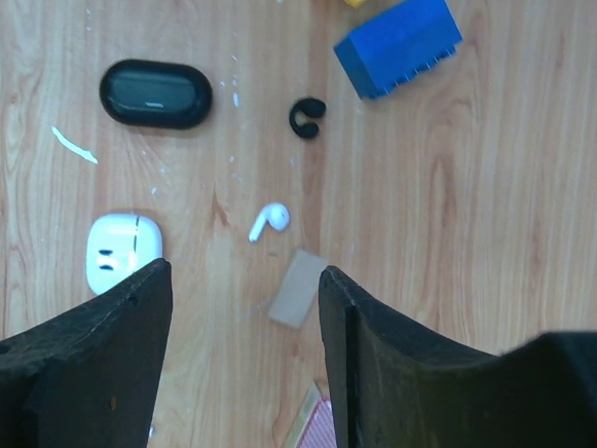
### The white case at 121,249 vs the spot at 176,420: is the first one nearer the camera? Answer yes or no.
yes

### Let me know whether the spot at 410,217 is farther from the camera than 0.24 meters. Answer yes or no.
yes

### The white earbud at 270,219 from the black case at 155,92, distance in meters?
Just about 0.106 meters.

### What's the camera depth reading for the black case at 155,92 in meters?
It's roughly 0.252 meters from the lens.

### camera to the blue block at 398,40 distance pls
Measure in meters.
Roughly 0.270 meters from the viewpoint.

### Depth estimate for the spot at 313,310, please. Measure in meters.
Its depth is about 0.313 meters.

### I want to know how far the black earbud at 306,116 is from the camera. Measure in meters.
The black earbud at 306,116 sits about 0.294 meters away.

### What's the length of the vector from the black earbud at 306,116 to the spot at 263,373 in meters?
Best guess: 0.180 meters.

